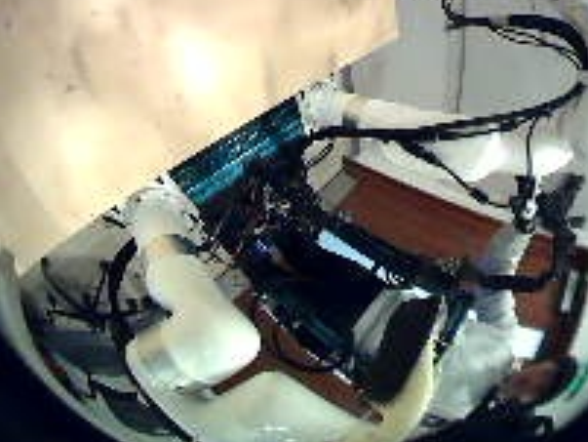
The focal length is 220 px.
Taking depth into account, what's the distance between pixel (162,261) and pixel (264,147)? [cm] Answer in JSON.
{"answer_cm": 32}
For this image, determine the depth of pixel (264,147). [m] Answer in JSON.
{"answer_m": 0.50}
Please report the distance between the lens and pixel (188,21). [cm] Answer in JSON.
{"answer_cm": 22}
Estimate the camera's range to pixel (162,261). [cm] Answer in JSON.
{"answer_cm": 31}
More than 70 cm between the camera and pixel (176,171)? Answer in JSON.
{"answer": false}
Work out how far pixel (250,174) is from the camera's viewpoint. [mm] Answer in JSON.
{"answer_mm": 522}
